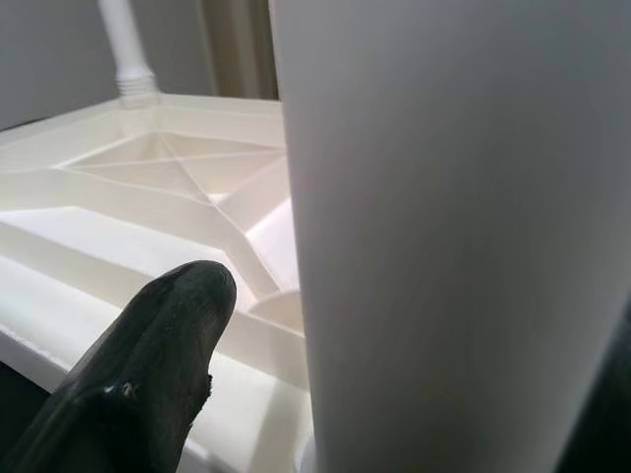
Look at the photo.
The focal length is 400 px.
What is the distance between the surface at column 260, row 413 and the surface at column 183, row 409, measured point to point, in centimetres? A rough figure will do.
about 7 centimetres

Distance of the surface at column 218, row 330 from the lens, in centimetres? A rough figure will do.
about 9 centimetres

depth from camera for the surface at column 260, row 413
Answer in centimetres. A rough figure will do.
about 13 centimetres

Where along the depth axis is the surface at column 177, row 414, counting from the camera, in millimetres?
about 67 millimetres

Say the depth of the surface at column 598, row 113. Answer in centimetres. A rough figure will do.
about 4 centimetres

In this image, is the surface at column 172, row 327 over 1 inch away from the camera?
yes

